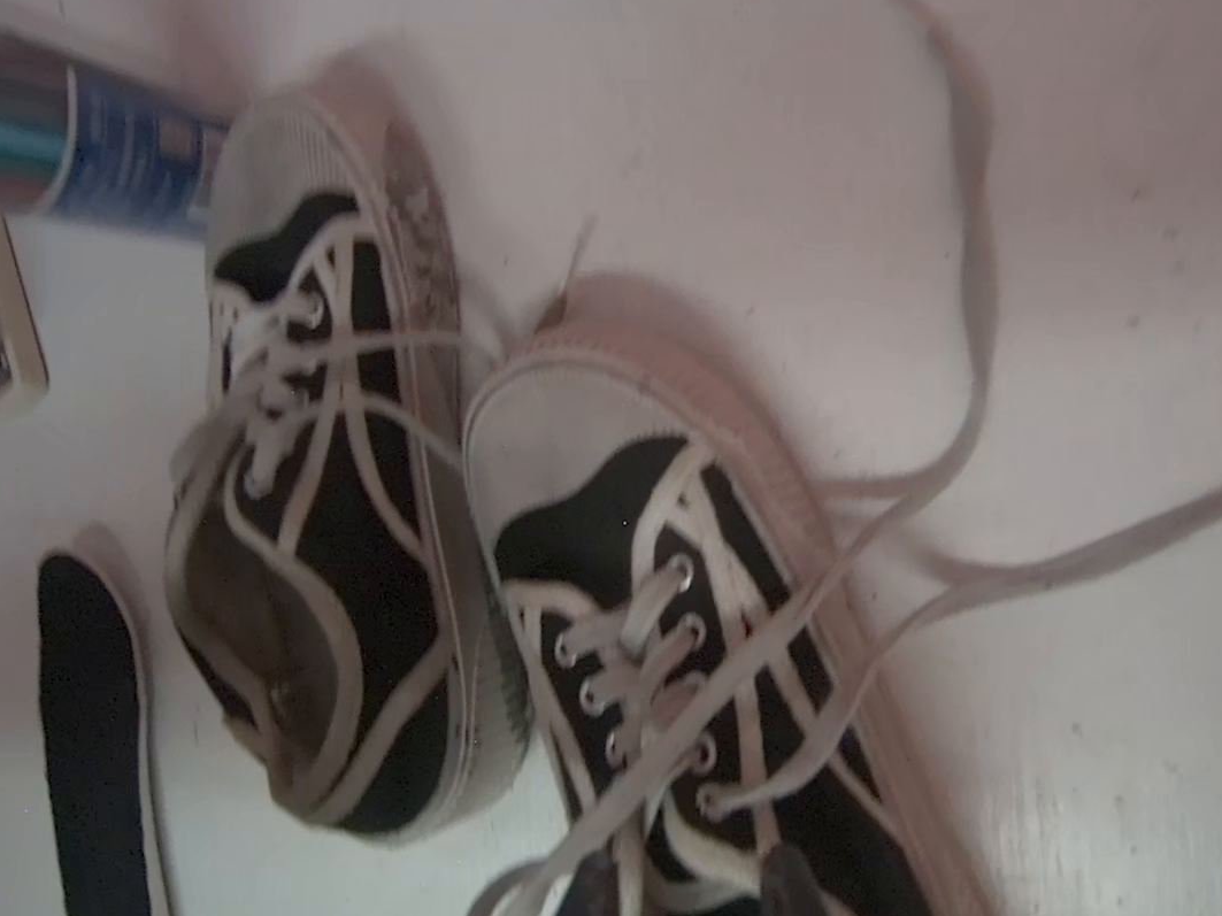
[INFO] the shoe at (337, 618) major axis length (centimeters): 23.7
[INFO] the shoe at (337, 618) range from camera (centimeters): 22.7
